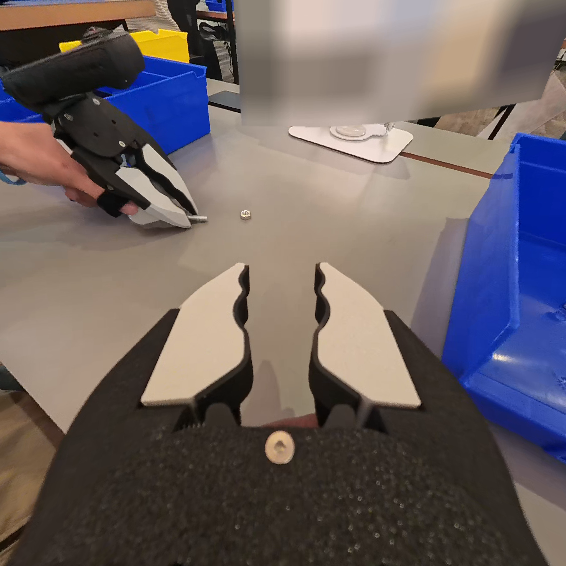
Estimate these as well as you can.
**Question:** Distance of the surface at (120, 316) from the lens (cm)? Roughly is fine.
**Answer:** 23 cm.

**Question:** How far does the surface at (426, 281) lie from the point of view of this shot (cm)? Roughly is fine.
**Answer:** 26 cm.

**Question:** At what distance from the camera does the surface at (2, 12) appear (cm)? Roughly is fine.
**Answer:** 48 cm.

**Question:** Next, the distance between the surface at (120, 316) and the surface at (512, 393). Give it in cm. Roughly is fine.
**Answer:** 31 cm.

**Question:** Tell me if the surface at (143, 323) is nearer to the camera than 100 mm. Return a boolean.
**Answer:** False

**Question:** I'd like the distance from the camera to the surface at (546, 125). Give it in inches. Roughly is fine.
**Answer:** 96 in.

